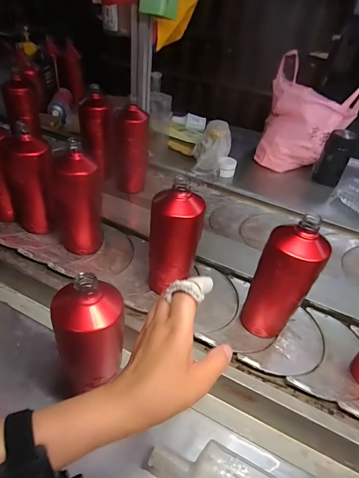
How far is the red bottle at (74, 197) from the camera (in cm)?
61.8
